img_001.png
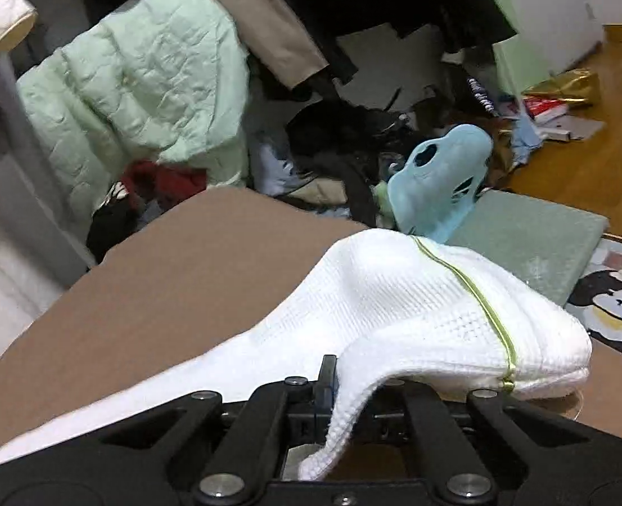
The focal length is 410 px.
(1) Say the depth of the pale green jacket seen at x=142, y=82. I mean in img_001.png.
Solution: 753 mm
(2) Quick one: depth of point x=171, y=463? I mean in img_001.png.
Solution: 64 mm
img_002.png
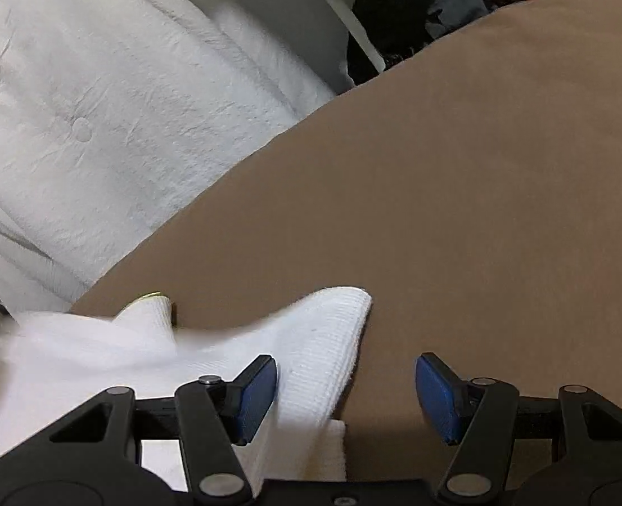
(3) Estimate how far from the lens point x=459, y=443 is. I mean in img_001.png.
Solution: 67 mm
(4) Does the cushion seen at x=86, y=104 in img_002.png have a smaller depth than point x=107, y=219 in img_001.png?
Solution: Yes
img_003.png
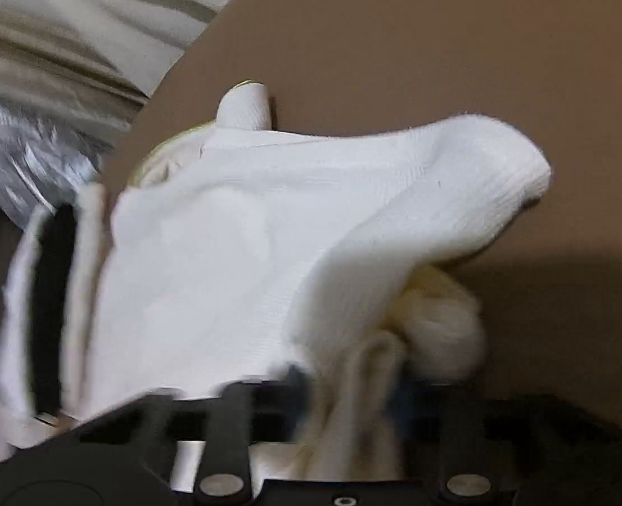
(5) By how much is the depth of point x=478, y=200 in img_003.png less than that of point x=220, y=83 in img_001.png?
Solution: 683 mm
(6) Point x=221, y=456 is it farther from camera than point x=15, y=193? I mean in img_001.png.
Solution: No
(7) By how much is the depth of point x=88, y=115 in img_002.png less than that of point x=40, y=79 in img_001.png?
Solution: 110 mm
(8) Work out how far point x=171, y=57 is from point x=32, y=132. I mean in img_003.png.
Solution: 621 mm
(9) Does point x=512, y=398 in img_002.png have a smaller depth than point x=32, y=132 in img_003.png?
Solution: Yes
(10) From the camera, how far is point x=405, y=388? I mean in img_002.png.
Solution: 167 mm
